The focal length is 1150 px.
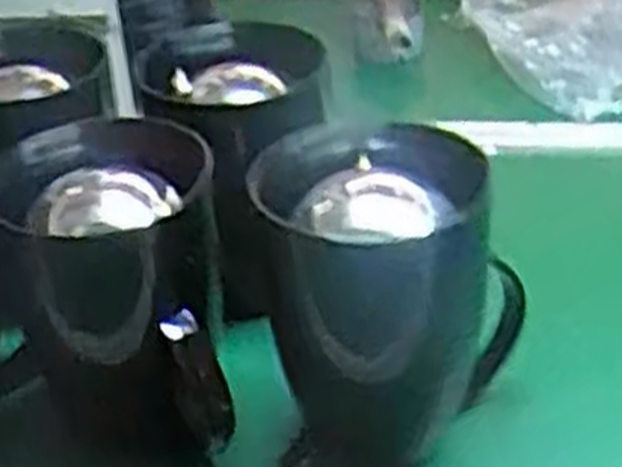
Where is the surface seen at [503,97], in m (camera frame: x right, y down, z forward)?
(0.217, -0.154, 1.303)

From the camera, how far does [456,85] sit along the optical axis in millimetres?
1306

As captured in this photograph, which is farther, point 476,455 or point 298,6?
point 298,6

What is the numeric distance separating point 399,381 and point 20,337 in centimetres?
25.2

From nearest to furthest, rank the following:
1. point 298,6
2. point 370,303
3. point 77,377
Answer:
point 370,303 < point 77,377 < point 298,6

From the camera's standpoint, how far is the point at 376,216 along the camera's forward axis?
2.116 feet

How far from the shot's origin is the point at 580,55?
114.8 cm

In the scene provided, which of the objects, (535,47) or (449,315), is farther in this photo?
(535,47)

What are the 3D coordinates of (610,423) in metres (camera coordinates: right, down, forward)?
(0.190, 0.121, 0.738)

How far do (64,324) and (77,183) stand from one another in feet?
0.411

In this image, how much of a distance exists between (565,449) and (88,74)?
39.4 centimetres

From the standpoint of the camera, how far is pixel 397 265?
64.2 centimetres

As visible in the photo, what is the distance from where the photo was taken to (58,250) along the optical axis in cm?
67.4

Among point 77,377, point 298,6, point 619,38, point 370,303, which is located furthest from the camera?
point 298,6

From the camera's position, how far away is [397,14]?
1.116 metres

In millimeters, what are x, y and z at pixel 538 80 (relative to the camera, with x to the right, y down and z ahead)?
(228, -153, 1157)

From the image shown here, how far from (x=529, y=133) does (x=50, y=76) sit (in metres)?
0.460

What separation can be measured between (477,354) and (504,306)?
35 mm

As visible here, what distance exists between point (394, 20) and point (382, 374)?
20.12 inches

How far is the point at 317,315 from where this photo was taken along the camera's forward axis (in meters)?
0.663

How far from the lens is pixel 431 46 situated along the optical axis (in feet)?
4.247

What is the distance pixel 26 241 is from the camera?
66.0 centimetres

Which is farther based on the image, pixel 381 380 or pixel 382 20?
pixel 382 20
